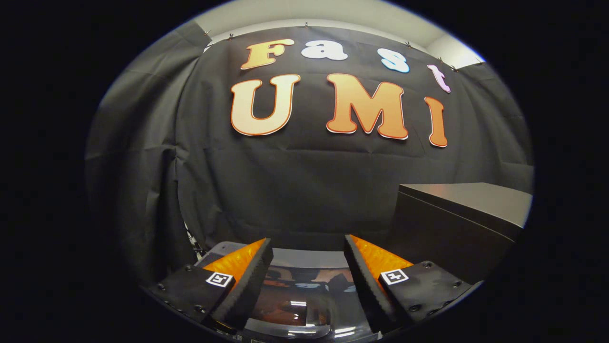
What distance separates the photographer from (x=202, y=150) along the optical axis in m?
0.63

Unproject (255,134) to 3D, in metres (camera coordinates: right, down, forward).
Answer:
(-0.225, -0.208, 0.607)

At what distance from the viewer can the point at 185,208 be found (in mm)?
588

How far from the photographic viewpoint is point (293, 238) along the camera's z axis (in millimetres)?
668

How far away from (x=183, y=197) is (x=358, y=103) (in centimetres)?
95.1

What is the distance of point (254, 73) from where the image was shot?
1.843ft

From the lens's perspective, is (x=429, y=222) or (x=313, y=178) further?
(x=313, y=178)

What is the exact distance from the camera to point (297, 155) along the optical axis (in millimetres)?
609

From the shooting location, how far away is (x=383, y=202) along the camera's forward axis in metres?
0.62

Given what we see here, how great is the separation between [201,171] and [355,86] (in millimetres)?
851

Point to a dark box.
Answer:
(456, 224)

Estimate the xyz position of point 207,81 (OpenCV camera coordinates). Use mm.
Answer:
(-559, -607, 551)

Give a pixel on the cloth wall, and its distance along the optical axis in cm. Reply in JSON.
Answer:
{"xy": [295, 181], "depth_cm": 62.5}

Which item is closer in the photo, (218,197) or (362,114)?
(362,114)

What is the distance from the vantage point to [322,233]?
655mm

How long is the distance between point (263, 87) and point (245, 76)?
6.12 inches

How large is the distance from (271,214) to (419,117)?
0.87 meters

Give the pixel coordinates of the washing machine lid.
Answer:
(304, 300)

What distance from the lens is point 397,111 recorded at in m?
0.56
